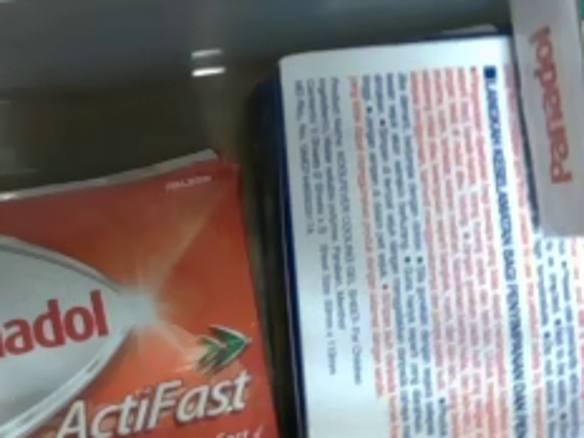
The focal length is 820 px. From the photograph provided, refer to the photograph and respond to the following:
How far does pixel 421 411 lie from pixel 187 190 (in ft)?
0.216

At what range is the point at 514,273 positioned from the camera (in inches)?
6.86

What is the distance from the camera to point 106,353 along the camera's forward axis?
0.493 feet

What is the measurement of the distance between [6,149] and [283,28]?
71 millimetres

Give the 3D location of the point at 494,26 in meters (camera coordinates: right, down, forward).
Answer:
(0.040, -0.040, 0.186)

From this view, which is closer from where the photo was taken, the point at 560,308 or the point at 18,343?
the point at 18,343

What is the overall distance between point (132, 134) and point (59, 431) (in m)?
0.079

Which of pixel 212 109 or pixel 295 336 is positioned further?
pixel 212 109

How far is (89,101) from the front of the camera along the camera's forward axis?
19.4cm

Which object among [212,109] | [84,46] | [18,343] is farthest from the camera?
[212,109]

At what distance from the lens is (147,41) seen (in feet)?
0.563

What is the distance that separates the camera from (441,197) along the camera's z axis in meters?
0.173

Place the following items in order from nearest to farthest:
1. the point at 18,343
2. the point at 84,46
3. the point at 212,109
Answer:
the point at 18,343 → the point at 84,46 → the point at 212,109

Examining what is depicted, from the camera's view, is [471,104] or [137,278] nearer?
[137,278]

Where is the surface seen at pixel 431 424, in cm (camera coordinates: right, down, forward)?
(2.7, 4.2, 17.5)

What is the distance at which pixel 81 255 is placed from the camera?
15.0cm

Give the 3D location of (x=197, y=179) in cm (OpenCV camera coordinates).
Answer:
(-1.9, -0.7, 15.8)

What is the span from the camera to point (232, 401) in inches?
6.14

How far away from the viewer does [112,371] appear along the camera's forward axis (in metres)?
0.150

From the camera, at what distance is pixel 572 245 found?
173 mm

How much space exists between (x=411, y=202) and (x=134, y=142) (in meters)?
0.068

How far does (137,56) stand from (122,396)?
75 mm

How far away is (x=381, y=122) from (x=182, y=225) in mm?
46
